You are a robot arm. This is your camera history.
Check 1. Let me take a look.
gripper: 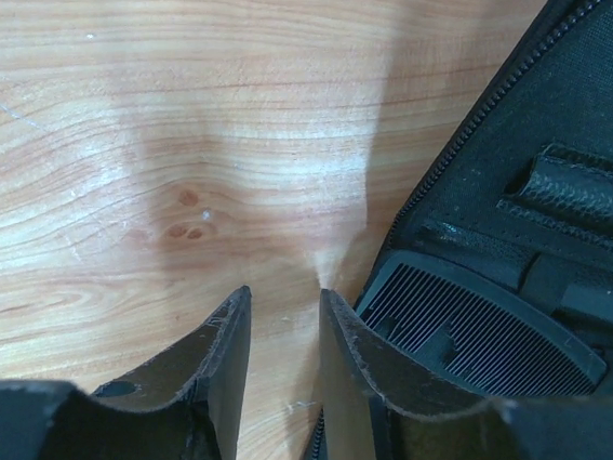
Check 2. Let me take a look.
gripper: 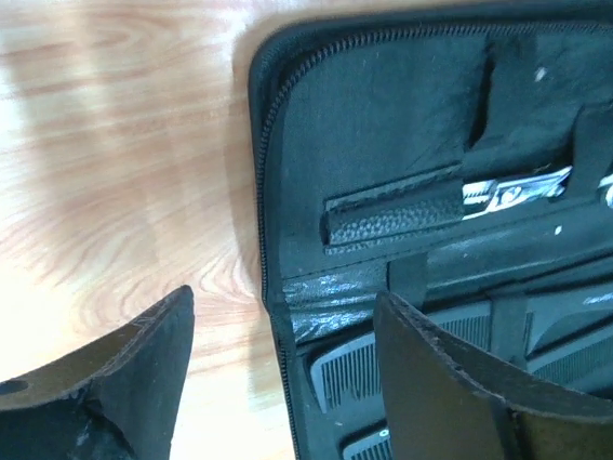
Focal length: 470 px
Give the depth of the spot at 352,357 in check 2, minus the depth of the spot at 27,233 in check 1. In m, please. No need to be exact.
0.07 meters
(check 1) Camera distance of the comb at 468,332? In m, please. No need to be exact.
0.17 meters
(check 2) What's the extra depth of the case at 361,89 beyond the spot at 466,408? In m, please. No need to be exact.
0.07 meters
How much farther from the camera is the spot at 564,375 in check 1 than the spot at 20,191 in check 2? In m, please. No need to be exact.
0.05 meters
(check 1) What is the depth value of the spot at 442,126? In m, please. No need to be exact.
0.15 meters
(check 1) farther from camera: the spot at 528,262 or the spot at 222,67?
The spot at 528,262
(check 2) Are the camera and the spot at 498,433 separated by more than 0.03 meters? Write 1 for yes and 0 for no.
1
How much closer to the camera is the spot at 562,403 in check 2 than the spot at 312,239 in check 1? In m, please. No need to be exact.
0.08 meters
